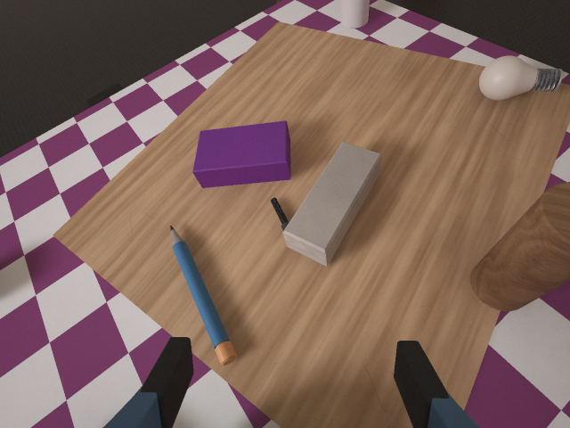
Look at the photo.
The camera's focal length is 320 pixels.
**Please verify whether the lens is less than 10 centimetres from the bulb at x=516, y=78.**
nope

**Checking: how far is the bolt at x=280, y=213 from my camera right now? A rough figure will do.**
Roughly 23 centimetres from the viewpoint.

**Estimate the distance from the camera to the pen at x=203, y=301. A rough figure will do.**
Looks like 20 centimetres.

**What is the depth value of pixel x=404, y=426? A rough figure will do.**
Looks like 16 centimetres.

**Check the photo: how much farther is the block at x=333, y=202 than the cylinder at x=528, y=255? A rough figure will do.**
My estimate is 7 centimetres.

**How far is pixel x=119, y=53 from me, looking through this camera? A rough figure will do.**
It's 208 centimetres away.

**the depth at pixel x=205, y=308? A rough figure will do.**
Around 20 centimetres.

